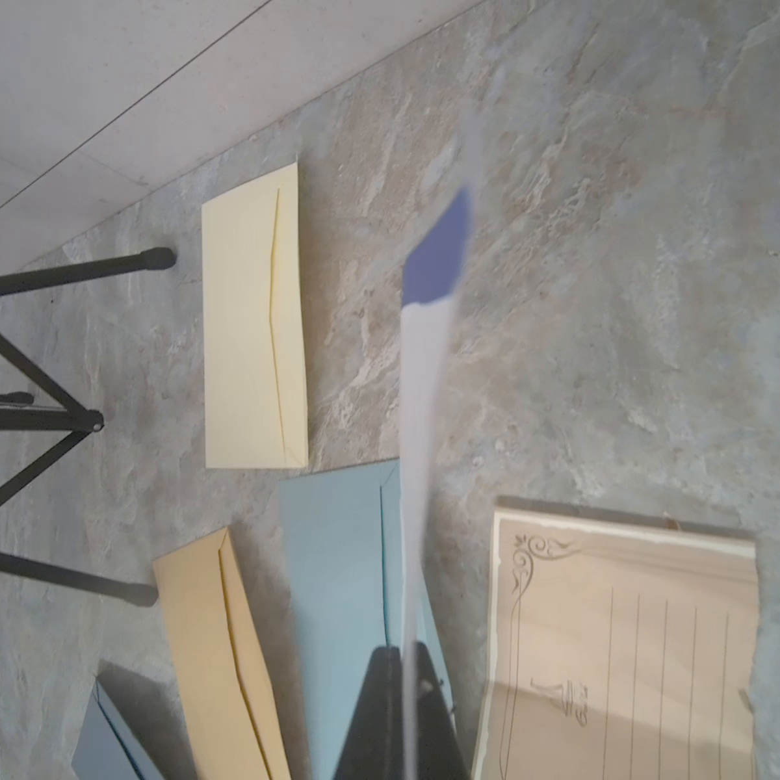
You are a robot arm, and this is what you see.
the cream envelope maximum length:
22 cm.
